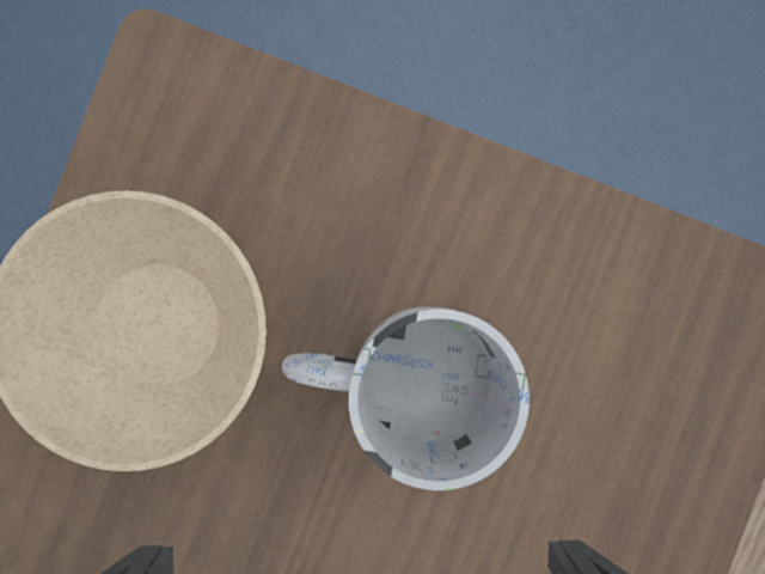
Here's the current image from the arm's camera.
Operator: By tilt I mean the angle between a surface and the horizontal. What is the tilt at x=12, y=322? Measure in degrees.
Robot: 58
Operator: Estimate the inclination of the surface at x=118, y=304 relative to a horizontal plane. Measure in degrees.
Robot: 0
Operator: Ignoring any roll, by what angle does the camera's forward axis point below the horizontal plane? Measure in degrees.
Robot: 89
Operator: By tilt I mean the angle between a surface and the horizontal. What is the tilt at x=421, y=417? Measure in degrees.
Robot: 0
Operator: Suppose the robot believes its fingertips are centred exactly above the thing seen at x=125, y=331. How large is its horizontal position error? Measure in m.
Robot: 0.12
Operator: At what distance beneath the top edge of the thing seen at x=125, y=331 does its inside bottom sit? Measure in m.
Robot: 0.04
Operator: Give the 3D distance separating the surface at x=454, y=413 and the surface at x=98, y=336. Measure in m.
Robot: 0.19
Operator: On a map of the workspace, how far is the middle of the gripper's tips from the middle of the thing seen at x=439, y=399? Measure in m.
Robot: 0.03
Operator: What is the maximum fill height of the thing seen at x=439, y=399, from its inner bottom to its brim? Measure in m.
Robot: 0.06
